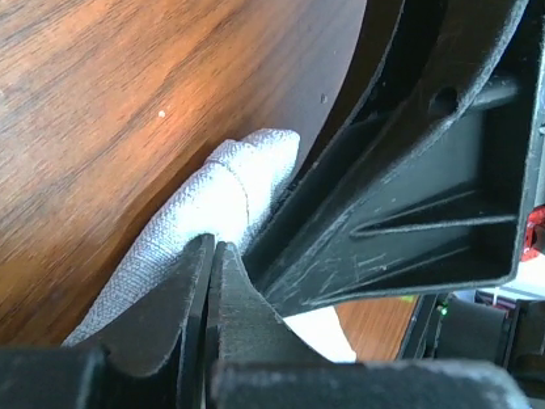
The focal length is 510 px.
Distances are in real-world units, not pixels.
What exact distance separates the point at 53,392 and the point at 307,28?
0.599 feet

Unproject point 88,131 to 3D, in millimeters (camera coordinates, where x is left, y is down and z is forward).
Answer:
(42, -17, 113)

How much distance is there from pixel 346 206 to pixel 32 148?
0.084m

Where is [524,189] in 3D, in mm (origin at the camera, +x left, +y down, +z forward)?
(-72, -5, 149)

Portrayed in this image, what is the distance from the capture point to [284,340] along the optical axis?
0.263ft

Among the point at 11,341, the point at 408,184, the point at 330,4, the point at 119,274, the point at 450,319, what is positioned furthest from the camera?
the point at 450,319

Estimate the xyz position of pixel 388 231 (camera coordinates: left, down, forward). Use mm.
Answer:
(-34, 8, 154)

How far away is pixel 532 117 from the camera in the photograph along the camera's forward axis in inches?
5.43

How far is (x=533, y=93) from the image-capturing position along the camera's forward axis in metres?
0.135

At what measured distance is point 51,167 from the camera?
106mm

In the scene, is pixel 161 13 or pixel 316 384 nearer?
pixel 316 384

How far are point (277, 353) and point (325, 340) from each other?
158 mm

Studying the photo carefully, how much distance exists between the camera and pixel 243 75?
16.2 centimetres

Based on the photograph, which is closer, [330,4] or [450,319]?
[330,4]

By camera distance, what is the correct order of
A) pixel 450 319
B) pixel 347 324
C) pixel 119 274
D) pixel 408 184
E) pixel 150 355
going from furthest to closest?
pixel 450 319
pixel 347 324
pixel 408 184
pixel 119 274
pixel 150 355

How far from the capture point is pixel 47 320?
11.4cm

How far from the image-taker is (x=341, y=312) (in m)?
0.289

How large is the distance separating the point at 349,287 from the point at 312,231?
0.088 feet

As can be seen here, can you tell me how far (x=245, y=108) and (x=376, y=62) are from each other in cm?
4.4

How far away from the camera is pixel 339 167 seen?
0.517ft

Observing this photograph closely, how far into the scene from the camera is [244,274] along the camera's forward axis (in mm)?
114

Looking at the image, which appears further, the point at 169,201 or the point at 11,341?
the point at 169,201

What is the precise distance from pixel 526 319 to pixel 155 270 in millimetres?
415
